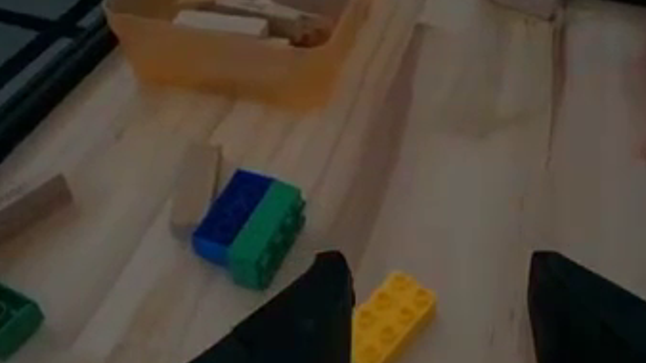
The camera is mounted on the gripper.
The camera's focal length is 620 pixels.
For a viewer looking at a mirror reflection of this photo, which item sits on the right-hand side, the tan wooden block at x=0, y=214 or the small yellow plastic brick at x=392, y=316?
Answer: the tan wooden block
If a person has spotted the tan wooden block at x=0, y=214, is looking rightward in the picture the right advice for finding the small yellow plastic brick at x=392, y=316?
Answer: yes
